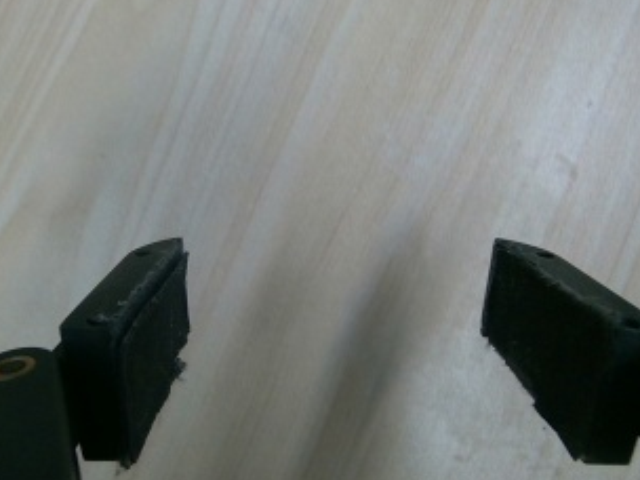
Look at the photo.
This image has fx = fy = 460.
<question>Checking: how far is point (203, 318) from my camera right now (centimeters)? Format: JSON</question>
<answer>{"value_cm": 13.7}</answer>
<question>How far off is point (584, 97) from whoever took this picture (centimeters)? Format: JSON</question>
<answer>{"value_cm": 14.0}</answer>
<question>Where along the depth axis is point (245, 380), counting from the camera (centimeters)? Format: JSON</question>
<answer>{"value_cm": 13.6}</answer>
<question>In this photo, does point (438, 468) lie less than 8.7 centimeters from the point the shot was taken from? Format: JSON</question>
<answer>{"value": false}</answer>
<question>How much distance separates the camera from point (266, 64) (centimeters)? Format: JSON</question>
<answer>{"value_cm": 14.1}</answer>
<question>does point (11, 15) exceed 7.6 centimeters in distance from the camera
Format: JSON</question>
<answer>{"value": true}</answer>
